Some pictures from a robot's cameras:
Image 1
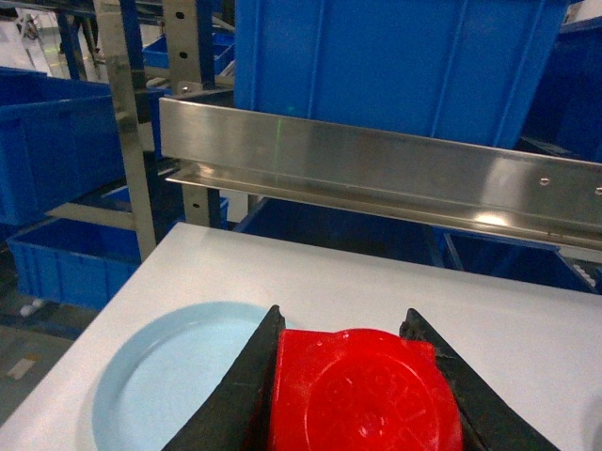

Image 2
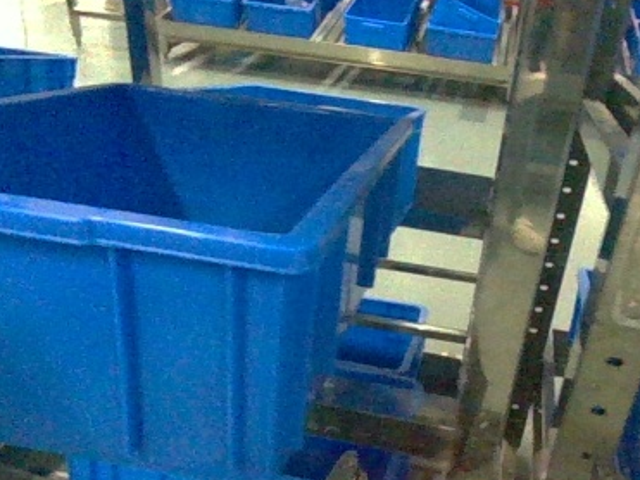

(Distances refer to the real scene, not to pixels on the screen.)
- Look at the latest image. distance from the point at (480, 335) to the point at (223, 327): 21 cm
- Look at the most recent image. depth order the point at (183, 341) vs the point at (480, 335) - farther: The point at (480, 335)
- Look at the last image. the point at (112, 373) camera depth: 40 cm
